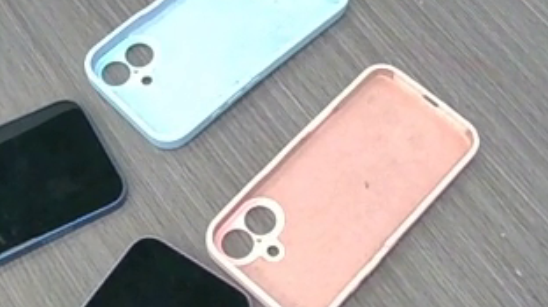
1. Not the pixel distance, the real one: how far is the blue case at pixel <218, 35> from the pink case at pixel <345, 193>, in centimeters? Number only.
12.1
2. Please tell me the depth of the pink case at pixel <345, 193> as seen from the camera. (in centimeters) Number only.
40.1
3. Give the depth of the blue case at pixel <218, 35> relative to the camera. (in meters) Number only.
0.436
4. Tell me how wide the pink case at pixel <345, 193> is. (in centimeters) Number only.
7.8
